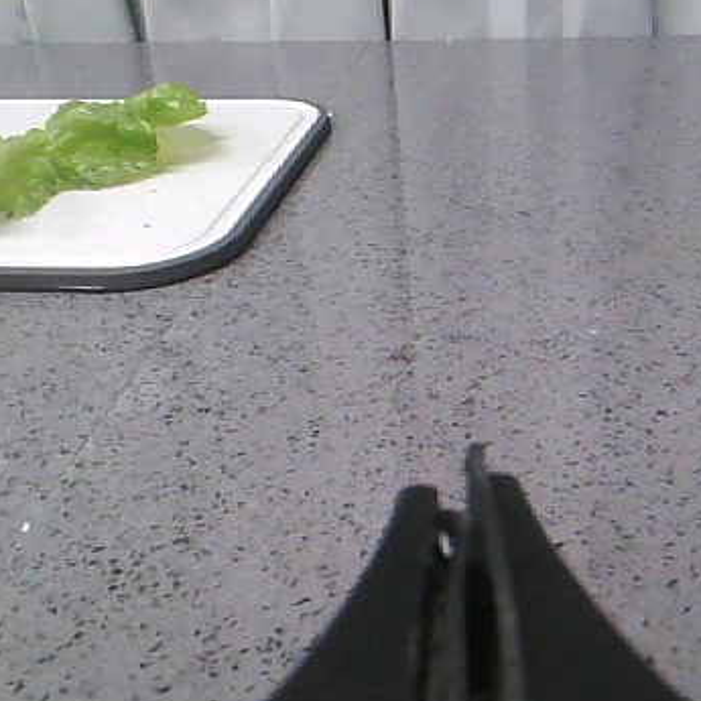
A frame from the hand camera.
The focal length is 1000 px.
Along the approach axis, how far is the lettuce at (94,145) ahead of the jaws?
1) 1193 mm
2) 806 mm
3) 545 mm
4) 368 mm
4

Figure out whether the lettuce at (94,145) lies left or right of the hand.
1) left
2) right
1

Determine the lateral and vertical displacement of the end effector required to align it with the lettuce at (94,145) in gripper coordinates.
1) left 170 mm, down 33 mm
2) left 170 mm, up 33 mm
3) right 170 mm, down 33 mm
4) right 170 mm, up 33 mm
1

